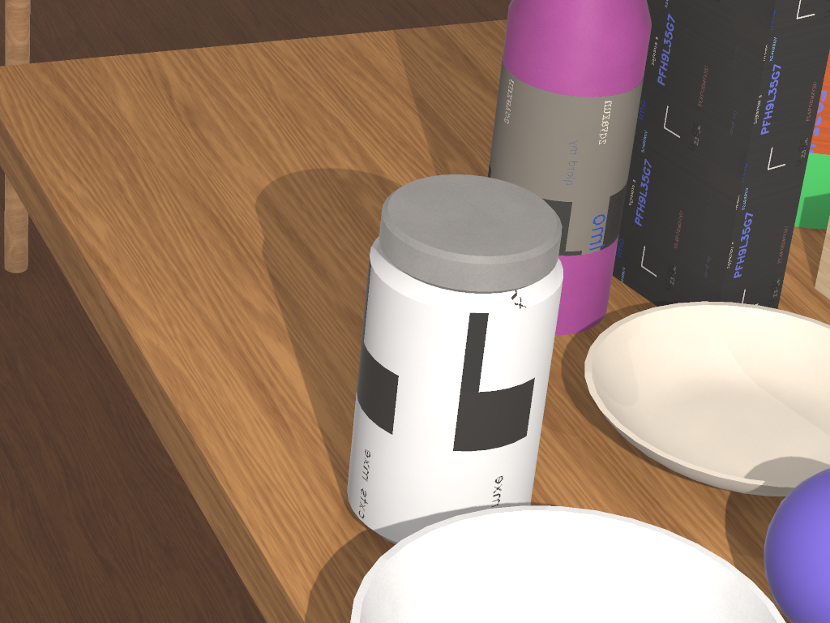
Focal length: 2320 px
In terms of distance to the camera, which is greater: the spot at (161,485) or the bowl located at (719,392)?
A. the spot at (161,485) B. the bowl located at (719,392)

A

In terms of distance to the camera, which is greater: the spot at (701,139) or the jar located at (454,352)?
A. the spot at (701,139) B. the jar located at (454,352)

A

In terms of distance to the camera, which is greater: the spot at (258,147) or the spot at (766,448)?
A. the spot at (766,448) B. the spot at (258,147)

B

